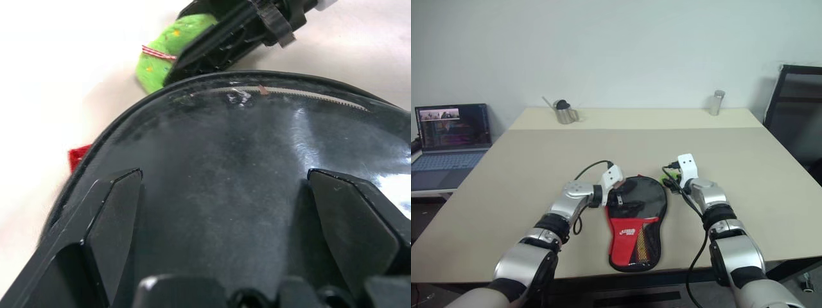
Straight-line distance, the case at 257,173 to the surface at 199,250, in millimeters?
40 millimeters
How far away does the surface at 199,250 sit from the point where this was shot, in millimeters?
94 millimeters, roughly.
Tell me how far into the scene the case at 257,173 sits, measured from the camera. (in millimeters)
110 millimeters from the camera.
